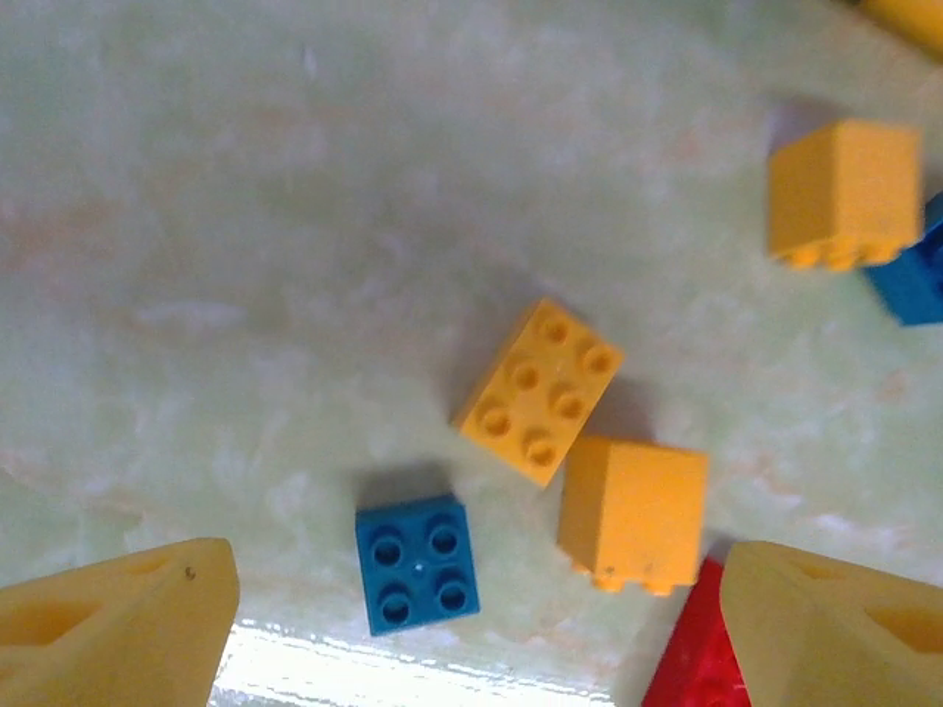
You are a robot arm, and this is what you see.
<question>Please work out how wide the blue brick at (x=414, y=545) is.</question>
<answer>3.2 cm.</answer>
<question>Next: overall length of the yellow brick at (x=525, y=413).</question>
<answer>4.7 cm.</answer>
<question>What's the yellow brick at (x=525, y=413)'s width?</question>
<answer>3.1 cm.</answer>
